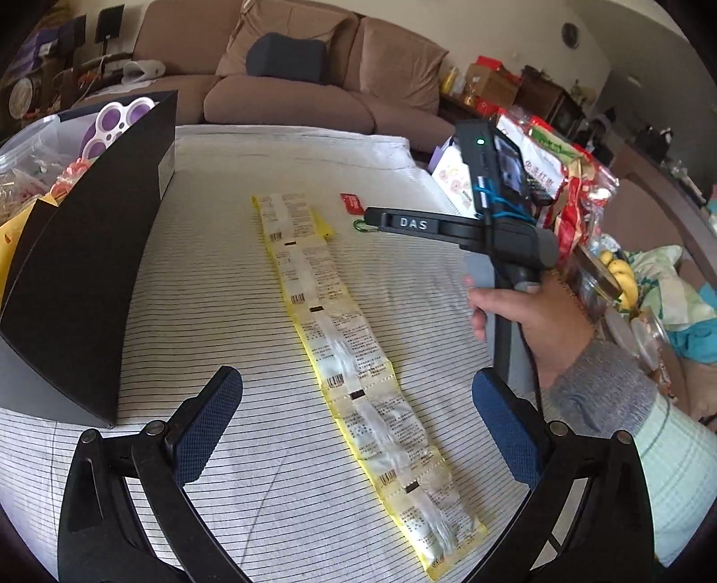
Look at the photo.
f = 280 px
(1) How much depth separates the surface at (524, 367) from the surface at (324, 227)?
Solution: 0.098 m
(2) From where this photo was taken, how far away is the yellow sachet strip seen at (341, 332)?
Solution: 0.210 m
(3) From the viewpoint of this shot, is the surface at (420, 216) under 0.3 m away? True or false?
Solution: True
